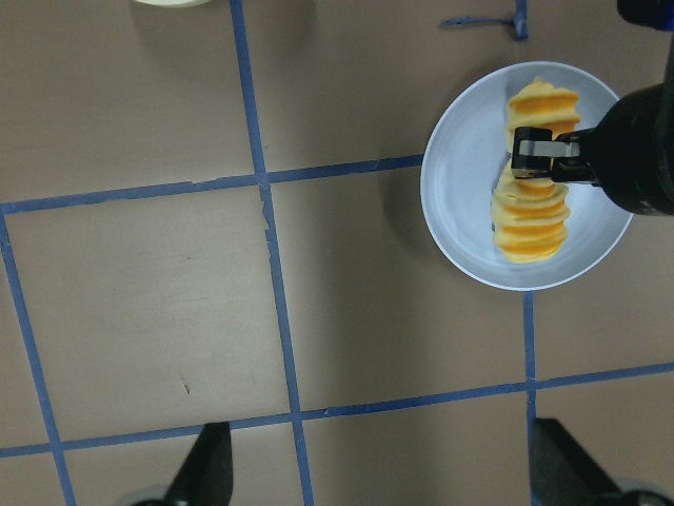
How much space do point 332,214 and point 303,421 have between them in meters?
0.21

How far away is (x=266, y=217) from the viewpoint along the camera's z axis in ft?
1.48

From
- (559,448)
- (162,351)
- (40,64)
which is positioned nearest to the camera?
(559,448)

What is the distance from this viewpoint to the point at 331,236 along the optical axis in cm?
45.9

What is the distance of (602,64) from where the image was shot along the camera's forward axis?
0.44 meters

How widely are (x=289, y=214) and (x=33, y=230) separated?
9.04 inches

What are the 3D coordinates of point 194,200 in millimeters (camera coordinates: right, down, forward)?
(-136, -46, 443)

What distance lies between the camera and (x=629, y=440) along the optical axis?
0.53 m

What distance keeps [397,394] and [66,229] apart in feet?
1.15

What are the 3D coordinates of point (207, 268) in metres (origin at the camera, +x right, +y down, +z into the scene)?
(-0.128, 0.015, 0.458)

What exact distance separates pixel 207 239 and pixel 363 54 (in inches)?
8.44

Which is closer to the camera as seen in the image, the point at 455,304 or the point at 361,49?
the point at 361,49

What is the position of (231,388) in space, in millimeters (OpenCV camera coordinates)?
(-113, 134, 487)

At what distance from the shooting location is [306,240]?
18.02 inches

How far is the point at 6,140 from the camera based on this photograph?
0.42 m

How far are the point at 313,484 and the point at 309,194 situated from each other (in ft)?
1.00

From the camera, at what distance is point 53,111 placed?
41.8 centimetres

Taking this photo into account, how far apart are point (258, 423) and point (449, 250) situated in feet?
0.84

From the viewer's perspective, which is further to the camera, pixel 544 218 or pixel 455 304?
pixel 455 304

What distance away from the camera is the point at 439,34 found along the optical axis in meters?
0.42

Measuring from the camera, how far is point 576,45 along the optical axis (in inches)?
16.98

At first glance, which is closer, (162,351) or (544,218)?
(544,218)

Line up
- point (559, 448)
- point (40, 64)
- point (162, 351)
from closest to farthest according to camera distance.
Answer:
point (559, 448), point (40, 64), point (162, 351)
